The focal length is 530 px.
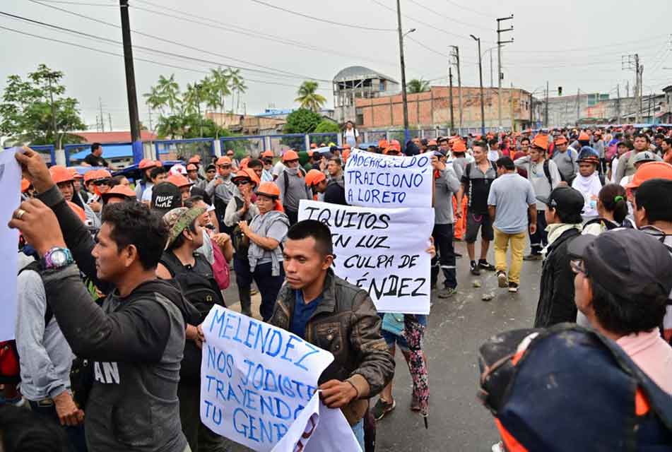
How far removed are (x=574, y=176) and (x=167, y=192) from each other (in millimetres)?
8261

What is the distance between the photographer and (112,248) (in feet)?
7.16

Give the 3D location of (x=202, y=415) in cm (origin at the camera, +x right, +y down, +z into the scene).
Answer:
(-67, 95, 267)

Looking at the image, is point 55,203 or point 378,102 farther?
point 378,102

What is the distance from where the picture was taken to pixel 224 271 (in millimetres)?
4195

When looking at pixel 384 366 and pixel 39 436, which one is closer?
pixel 39 436

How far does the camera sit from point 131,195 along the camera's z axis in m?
5.04

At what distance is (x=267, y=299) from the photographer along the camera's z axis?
587 centimetres

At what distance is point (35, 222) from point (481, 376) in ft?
5.03

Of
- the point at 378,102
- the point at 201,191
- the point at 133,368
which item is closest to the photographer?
the point at 133,368

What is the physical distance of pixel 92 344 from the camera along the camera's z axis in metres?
1.89

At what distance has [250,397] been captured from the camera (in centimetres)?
243

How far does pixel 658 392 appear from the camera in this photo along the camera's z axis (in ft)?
3.77

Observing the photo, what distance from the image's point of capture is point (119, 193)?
15.8ft

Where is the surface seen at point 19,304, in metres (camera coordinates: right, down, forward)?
(-1.62, 0.40, 2.72)

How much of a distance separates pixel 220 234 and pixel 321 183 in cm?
400

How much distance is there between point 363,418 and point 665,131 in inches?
1322

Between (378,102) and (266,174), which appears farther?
(378,102)

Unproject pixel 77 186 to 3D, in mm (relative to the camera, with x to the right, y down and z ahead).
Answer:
(-3575, -542, 7359)

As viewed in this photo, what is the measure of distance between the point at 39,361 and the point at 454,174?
598 centimetres

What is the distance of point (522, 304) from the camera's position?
23.1ft

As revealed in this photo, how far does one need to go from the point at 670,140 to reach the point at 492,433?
10410 millimetres

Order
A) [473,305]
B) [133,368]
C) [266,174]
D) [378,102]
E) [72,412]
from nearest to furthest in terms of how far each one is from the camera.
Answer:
[133,368], [72,412], [473,305], [266,174], [378,102]
